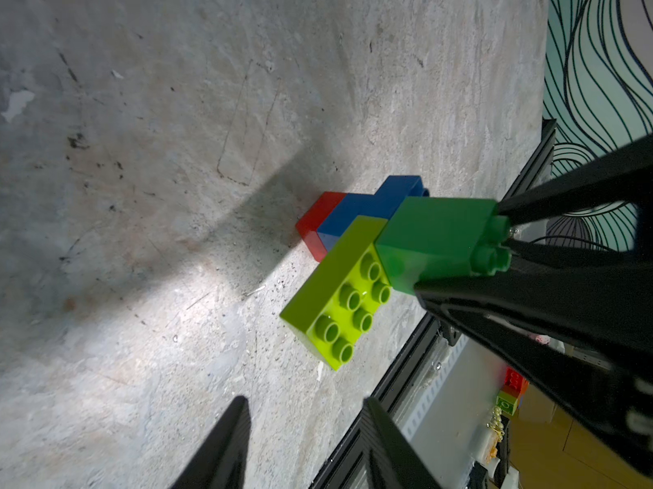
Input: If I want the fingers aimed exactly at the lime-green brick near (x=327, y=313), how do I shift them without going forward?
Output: 0.4 inches right, 0.5 inches up.
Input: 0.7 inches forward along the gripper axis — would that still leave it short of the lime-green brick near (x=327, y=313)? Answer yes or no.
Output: Yes.
